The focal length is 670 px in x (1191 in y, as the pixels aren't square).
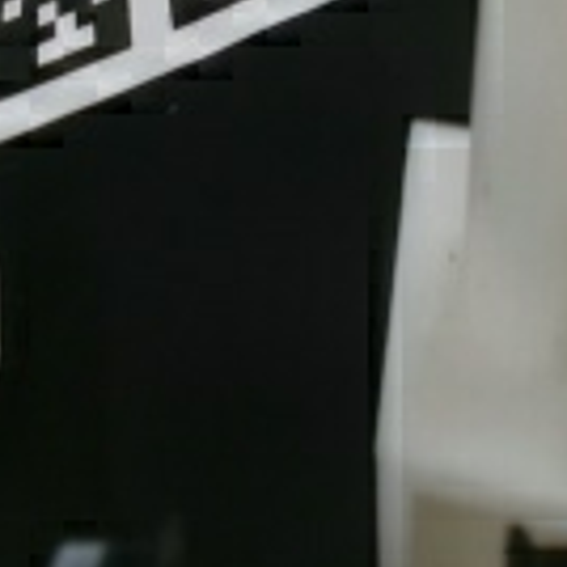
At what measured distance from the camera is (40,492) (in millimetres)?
157

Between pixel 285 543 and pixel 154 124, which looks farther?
pixel 154 124

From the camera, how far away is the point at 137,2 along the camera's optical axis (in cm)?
22.2

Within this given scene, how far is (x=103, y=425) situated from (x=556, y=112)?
124mm

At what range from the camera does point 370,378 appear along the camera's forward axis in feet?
0.515

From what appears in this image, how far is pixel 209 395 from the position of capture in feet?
0.529

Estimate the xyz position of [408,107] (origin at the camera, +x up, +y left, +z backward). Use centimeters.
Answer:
(2.8, -3.6, -18.8)

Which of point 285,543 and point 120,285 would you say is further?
point 120,285

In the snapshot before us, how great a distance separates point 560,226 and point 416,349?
0.018 meters

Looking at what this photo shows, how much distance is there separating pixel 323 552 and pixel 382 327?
3.6 centimetres

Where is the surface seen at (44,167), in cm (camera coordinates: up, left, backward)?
(1.9, 7.0, -19.8)

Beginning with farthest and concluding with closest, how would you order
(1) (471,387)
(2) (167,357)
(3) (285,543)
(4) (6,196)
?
1. (4) (6,196)
2. (2) (167,357)
3. (3) (285,543)
4. (1) (471,387)

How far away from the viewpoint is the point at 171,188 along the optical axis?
0.188m

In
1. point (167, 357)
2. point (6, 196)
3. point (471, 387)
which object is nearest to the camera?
point (471, 387)

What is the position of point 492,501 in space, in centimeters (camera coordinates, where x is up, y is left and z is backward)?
(-1.4, -2.3, -7.4)

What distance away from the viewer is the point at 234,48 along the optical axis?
0.679 ft

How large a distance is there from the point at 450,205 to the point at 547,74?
2.6 centimetres

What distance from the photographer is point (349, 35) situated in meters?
0.203

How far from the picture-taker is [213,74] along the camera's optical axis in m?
0.204

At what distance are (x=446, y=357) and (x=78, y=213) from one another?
0.446 ft

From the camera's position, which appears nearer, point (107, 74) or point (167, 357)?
point (167, 357)

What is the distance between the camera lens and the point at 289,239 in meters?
0.176

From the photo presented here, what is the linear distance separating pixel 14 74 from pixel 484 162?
0.603 feet
